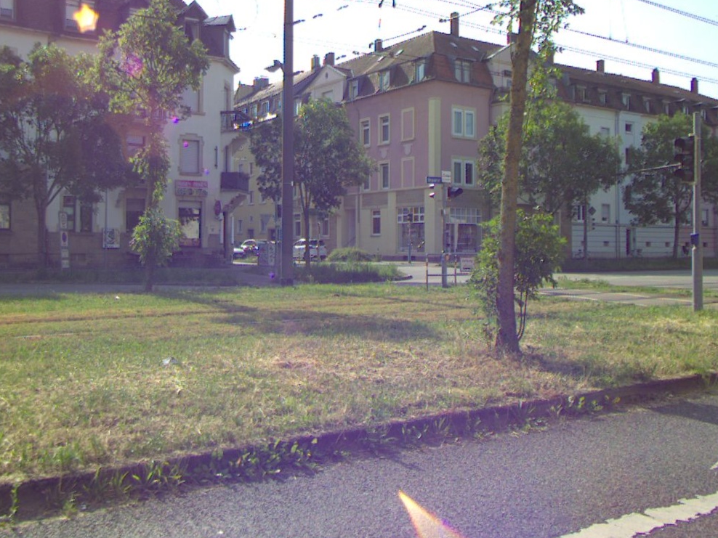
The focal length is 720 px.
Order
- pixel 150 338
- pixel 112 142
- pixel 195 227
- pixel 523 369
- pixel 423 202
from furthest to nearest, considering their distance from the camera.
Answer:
pixel 423 202, pixel 195 227, pixel 112 142, pixel 150 338, pixel 523 369

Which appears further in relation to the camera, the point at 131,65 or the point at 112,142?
the point at 112,142

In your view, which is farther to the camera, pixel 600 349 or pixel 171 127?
pixel 171 127

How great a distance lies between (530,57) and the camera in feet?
26.1

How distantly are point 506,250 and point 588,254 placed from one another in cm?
4973

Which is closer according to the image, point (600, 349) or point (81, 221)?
point (600, 349)

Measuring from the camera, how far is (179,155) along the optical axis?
39.5 m

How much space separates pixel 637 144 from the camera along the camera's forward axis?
5591 centimetres

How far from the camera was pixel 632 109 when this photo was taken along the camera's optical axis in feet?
217

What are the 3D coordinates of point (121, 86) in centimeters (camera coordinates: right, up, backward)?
(-605, 450, -1739)

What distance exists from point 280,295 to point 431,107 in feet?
128

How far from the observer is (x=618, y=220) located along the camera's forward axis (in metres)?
65.0

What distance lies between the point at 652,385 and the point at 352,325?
3.99 meters

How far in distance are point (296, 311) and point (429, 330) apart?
3217mm

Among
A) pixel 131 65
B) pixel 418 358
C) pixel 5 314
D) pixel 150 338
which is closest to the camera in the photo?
pixel 418 358

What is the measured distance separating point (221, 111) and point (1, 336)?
35.3 m

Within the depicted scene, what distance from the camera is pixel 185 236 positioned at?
40.0 metres

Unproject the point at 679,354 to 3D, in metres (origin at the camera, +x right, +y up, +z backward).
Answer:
(3.27, -0.84, -8.16)

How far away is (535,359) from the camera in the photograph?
24.9ft

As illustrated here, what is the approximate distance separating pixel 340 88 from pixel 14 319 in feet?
169

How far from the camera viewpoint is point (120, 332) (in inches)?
363

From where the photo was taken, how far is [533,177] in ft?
159

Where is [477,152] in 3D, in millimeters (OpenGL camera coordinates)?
(8564, 8293, -54540)
